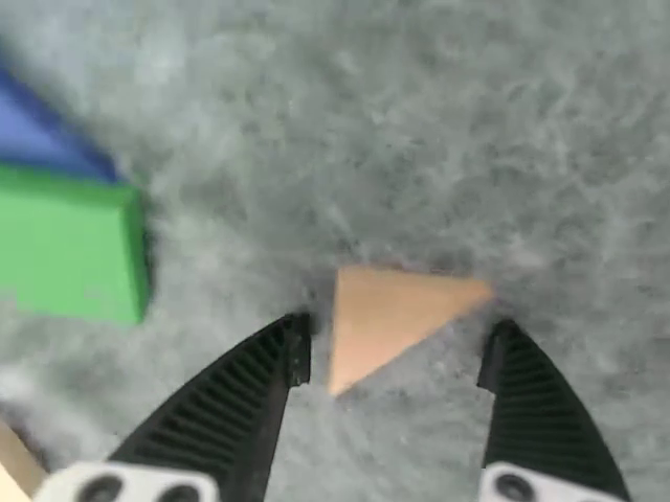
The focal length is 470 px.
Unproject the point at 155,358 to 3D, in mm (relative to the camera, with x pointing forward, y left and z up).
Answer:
(128, 52, -29)

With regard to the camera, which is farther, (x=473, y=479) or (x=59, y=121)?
(x=473, y=479)

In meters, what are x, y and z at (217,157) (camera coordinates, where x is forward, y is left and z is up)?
(0.108, 0.030, 0.021)

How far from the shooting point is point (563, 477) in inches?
3.03

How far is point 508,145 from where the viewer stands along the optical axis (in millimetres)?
104

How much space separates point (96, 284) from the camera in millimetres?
108

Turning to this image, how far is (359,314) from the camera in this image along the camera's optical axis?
113mm

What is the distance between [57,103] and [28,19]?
0.018 meters

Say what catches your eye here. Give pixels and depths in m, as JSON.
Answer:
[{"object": "tan triangle", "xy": [393, 314], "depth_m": 0.113}, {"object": "thick green square", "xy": [68, 246], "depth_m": 0.102}]

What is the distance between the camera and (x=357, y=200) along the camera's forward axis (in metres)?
0.110

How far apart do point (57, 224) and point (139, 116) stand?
1.15 inches

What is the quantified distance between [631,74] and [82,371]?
0.501ft

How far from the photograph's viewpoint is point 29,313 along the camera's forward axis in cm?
12.5

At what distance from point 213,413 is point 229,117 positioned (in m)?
0.062

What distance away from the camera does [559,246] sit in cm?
11.1

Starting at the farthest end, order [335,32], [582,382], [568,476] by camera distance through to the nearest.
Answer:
[582,382] > [335,32] > [568,476]

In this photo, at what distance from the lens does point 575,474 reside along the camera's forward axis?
78mm

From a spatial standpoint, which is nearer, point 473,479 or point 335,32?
point 335,32
